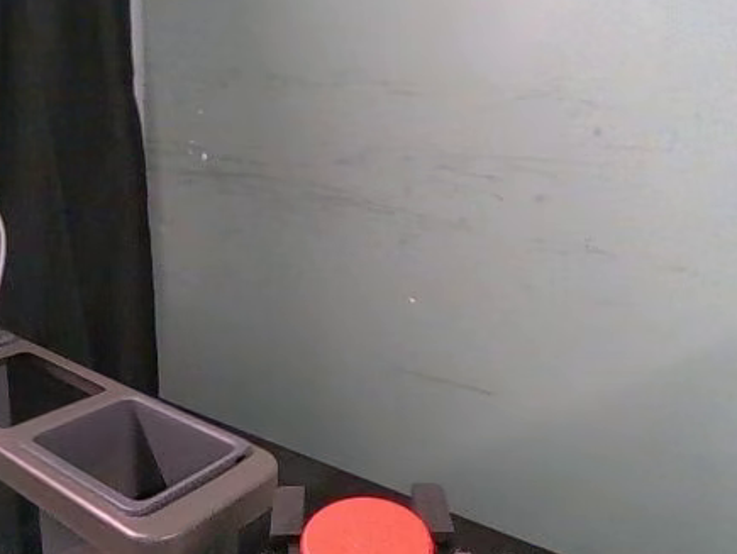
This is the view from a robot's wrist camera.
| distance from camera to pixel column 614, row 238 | 67.0 centimetres |
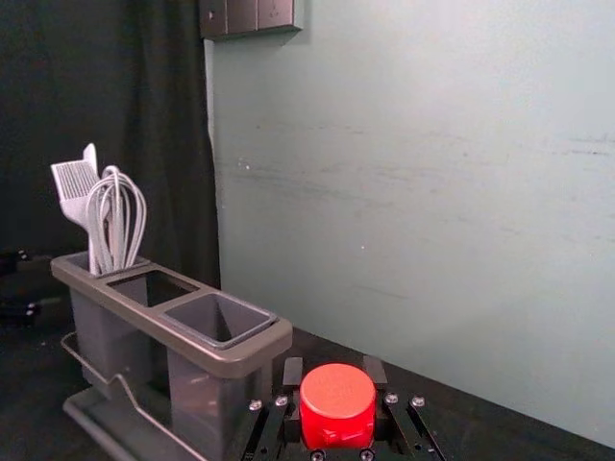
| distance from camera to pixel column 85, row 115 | 79.9 centimetres |
